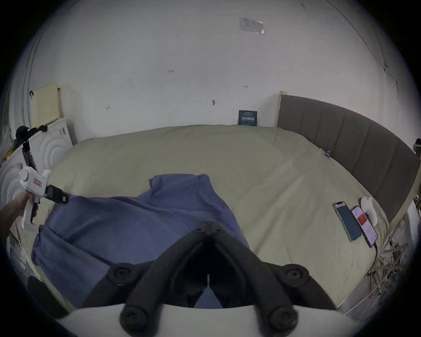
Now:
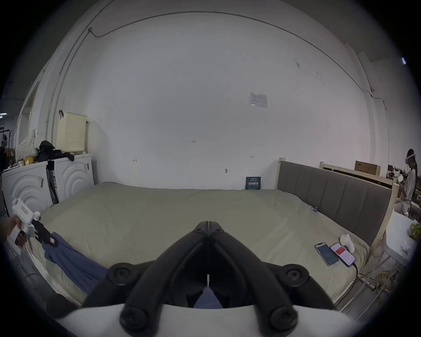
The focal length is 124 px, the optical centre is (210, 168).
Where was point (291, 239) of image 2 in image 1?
[300, 189]
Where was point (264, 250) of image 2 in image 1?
[260, 205]
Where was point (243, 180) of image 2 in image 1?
[235, 114]
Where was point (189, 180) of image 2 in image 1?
[169, 117]
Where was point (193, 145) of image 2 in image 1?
[171, 76]
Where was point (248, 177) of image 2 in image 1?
[241, 111]
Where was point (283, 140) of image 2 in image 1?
[284, 73]
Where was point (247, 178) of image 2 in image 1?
[240, 111]
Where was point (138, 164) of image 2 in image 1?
[112, 110]
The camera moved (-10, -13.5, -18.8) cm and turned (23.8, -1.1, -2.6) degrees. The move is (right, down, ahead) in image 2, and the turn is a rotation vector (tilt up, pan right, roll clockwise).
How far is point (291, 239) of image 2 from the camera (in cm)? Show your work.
In image 1: (300, 189)
Lens distortion: too large to triangulate
Depth by eye ≈ 44.6 cm
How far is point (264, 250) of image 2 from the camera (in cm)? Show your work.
In image 1: (260, 205)
Lens distortion: too large to triangulate
Depth by eye ≈ 40.9 cm
